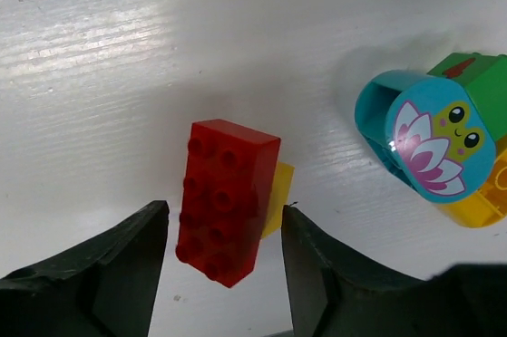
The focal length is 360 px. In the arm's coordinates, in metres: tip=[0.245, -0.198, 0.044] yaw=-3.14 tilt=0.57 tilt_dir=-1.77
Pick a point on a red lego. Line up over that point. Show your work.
Red lego: at (231, 162)
Going straight down, the gripper lands at: (222, 212)
Error right in the picture ≈ 0.003 m
Error up in the picture ≈ 0.025 m
Picture right, in the arm's axes = (cos(yaw), sin(yaw)) = (cos(-3.14), sin(-3.14)) = (-1.000, -0.002)
Picture up, in the arm's axes = (-sin(yaw), cos(yaw)) = (0.002, -1.000)
Move = error right × picture right + error up × picture up = 0.003 × (-1.000, -0.002) + 0.025 × (0.002, -1.000) = (-0.003, -0.025) m
New position = tip + move = (0.245, -0.198) + (-0.003, -0.025) = (0.242, -0.223) m
Distance to move = √((-0.003)² + (-0.025)²) = 0.025 m
Lined up before the move (within 0.02 m)? 0.025 ≥ 0.02, so no
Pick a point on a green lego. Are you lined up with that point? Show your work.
Green lego: at (489, 82)
Going straight down, the gripper lands at: (222, 212)
Error right in the picture ≈ 0.110 m
Error up in the picture ≈ 0.053 m
Picture right, in the arm's axes = (cos(yaw), sin(yaw)) = (cos(-3.14), sin(-3.14)) = (-1.000, -0.002)
Picture up, in the arm's axes = (-sin(yaw), cos(yaw)) = (0.002, -1.000)
Move = error right × picture right + error up × picture up = 0.110 × (-1.000, -0.002) + 0.053 × (0.002, -1.000) = (-0.110, -0.053) m
New position = tip + move = (0.245, -0.198) + (-0.110, -0.053) = (0.135, -0.251) m
Distance to move = √((-0.110)² + (-0.053)²) = 0.122 m
Lined up (within 0.02 m)? 0.122 ≥ 0.02, so no
